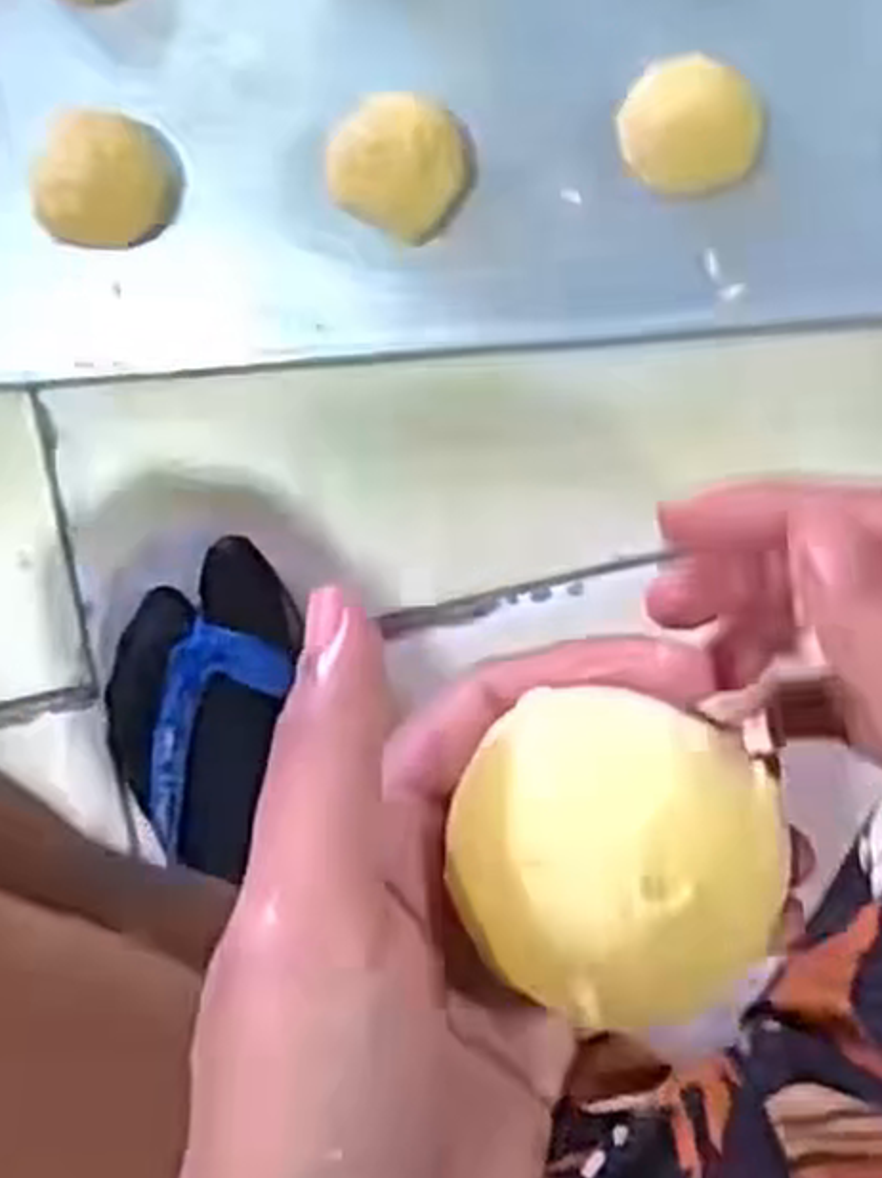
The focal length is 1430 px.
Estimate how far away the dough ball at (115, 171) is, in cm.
64.2
